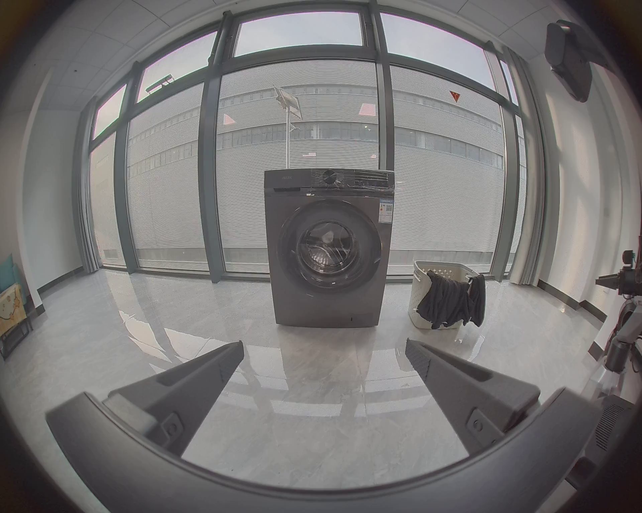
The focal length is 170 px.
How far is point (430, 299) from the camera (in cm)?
76.1
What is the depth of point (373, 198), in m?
0.717
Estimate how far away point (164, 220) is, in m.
1.424
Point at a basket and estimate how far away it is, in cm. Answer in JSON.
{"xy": [453, 271], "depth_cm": 96.8}
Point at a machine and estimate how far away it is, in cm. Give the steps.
Position in the image: (328, 219)
Endpoints: (268, 248), (389, 248)
Apparent size = 389 - 268 = 121 px
Actual size ≈ 57.3 cm
Depth = focal length × actual size / apparent size = 170 × 57.3 / 121 = 80.5 cm
